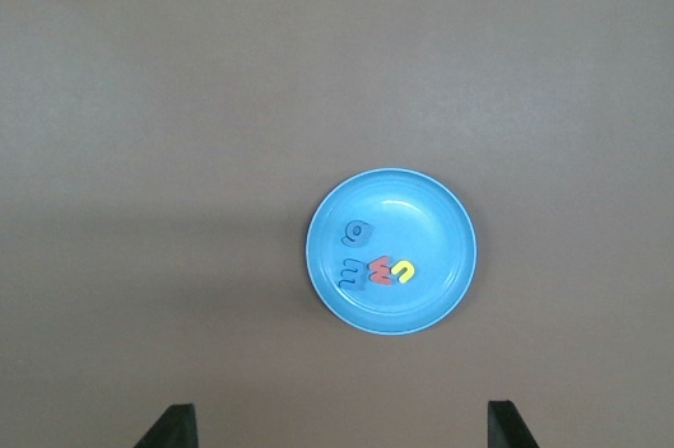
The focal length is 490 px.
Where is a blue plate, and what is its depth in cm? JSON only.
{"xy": [391, 234], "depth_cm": 58.5}
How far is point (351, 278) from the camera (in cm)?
59.2
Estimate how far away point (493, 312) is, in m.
0.600
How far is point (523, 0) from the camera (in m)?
0.547
